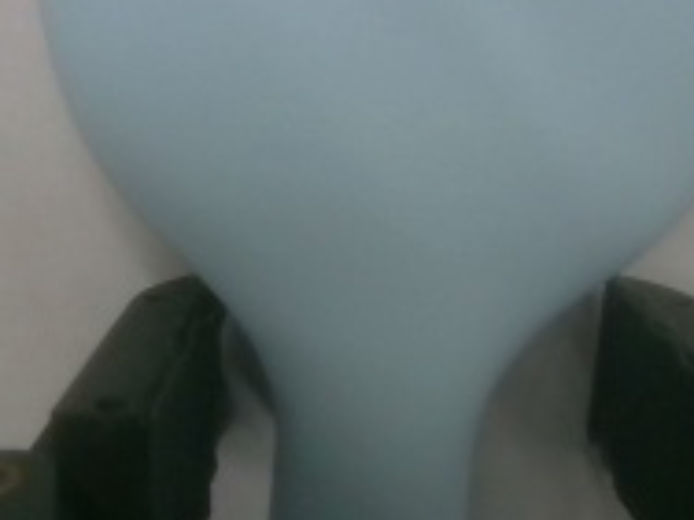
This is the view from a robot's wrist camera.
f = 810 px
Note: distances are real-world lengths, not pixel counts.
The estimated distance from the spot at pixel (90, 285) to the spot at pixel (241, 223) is 0.05 m.
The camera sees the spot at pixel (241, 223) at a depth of 0.06 m.
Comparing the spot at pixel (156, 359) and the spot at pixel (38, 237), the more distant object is the spot at pixel (38, 237).
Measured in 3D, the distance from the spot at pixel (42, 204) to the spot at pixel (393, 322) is 0.07 m.
